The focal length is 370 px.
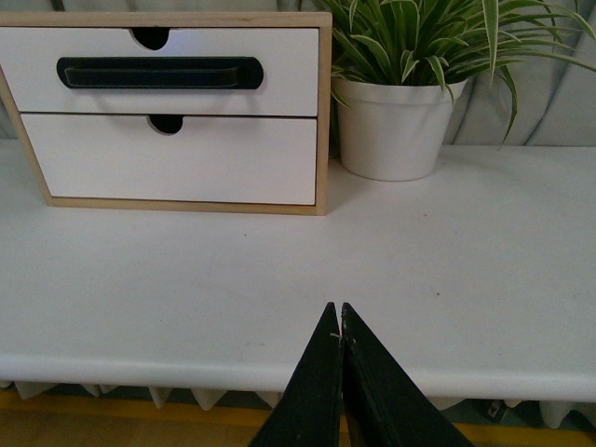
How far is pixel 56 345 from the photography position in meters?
0.279

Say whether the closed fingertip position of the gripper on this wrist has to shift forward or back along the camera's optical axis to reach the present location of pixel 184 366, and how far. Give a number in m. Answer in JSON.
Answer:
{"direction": "forward", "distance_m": 0.162}

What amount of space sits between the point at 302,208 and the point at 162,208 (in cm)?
16.8

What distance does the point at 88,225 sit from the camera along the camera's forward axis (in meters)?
0.421

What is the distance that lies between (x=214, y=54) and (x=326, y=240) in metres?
0.214

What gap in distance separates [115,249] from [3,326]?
4.54 inches

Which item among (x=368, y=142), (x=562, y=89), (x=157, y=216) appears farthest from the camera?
(x=562, y=89)

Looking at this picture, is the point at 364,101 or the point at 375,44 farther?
the point at 364,101

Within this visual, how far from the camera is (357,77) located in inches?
18.46

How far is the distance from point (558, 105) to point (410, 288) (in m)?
0.482

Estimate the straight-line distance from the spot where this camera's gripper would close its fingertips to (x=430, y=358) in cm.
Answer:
20.1

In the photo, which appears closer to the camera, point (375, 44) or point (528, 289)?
point (528, 289)

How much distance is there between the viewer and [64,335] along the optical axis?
287 mm

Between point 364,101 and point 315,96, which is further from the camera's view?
point 364,101

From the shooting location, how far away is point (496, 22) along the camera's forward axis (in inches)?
12.39

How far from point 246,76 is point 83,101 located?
0.574 ft

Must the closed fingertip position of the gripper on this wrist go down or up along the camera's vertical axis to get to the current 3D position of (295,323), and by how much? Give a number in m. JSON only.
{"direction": "down", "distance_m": 0.054}

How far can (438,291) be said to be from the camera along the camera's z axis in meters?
0.328

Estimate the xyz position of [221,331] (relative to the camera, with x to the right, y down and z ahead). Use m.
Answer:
(-0.060, 0.081, 0.288)

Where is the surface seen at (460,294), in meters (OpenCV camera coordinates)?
(0.142, 0.059, 0.324)

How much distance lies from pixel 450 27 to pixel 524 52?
0.103m

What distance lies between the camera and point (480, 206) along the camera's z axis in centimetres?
46.2

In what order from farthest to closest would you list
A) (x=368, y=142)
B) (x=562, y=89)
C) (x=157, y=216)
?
(x=562, y=89) > (x=368, y=142) > (x=157, y=216)

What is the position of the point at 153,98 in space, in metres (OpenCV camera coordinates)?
(-0.146, -0.131, 0.372)

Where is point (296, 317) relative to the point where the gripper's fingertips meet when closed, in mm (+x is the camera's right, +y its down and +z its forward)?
(-9, 50, 202)

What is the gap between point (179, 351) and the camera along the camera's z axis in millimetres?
273

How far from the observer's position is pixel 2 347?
0.278 meters
